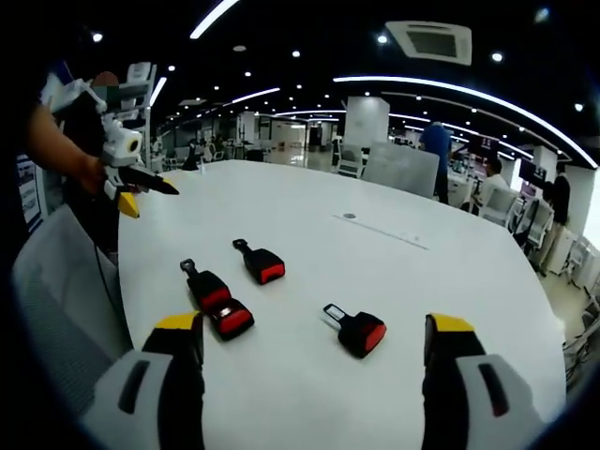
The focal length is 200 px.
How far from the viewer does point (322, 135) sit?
5730 mm

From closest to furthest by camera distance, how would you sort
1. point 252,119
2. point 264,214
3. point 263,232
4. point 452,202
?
point 263,232, point 264,214, point 452,202, point 252,119

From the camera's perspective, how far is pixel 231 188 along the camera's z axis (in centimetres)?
81.1

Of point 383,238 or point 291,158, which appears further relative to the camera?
point 291,158

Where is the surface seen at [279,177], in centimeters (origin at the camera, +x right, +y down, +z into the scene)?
(-14.6, -28.1, 104.5)

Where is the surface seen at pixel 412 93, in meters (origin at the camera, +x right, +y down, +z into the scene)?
(2.802, -3.624, 3.784)

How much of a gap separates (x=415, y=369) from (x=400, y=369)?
0.022m

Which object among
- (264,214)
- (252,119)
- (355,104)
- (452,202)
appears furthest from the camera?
(252,119)

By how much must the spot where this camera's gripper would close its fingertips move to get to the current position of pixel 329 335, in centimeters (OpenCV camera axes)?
(2.5, 7.4, 10.2)

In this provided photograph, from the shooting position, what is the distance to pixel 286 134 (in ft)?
19.439

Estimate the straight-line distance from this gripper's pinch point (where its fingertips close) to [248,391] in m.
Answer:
0.127

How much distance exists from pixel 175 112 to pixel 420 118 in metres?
7.961

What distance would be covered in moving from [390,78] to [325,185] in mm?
4154

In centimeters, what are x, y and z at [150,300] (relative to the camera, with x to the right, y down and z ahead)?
(-25.3, 11.5, 23.0)

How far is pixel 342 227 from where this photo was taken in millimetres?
522

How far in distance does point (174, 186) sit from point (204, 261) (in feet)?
2.577

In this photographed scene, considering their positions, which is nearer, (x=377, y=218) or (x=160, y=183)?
(x=160, y=183)

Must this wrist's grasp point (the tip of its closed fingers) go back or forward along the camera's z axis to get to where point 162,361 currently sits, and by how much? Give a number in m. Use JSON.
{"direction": "back", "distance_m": 0.072}

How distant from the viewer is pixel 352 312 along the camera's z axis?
26.3 centimetres

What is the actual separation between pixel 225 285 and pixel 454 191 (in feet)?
9.495

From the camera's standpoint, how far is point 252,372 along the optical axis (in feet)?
0.558

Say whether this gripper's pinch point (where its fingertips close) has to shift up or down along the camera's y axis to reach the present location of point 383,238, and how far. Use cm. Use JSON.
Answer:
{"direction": "up", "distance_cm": 3.8}

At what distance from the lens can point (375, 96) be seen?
437.1 cm

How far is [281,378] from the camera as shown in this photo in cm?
16.9

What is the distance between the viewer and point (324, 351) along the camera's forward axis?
20.5 cm

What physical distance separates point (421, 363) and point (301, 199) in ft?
2.055

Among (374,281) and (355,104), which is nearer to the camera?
(374,281)
